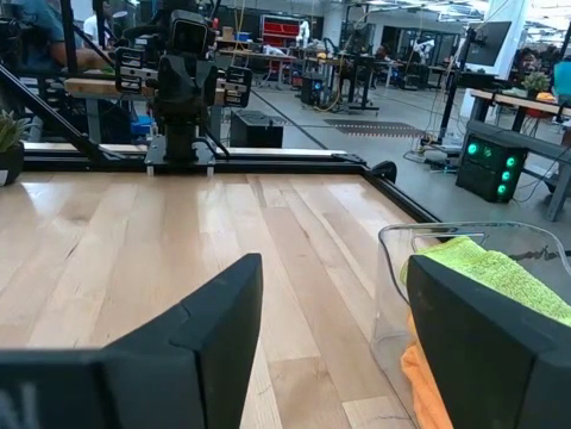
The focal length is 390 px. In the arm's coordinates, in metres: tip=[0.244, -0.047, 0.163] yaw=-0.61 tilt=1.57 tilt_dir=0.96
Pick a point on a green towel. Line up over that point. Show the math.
Green towel: pixel (487, 266)
Where the gripper would land: below the image
Gap right in the image ≈ 0.135 m
Gap up in the image ≈ 0.153 m
Image right, in the arm's axes = (cos(yaw), sin(yaw)) = (cos(-0.61), sin(-0.61)) = (0.820, -0.573)
Image up, in the arm's axes = (-sin(yaw), cos(yaw)) = (0.573, 0.820)
Move = gap right × image right + gap up × image up = 0.135 × (0.820, -0.573) + 0.153 × (0.573, 0.820) = (0.198, 0.048) m
Goal = tip + move = (0.244, -0.047) + (0.198, 0.048) = (0.442, 0.001) m
Distance to move = √(0.198² + 0.048²) = 0.204 m
Already lined up (within 0.02 m)? 0.204 ≥ 0.02, so no
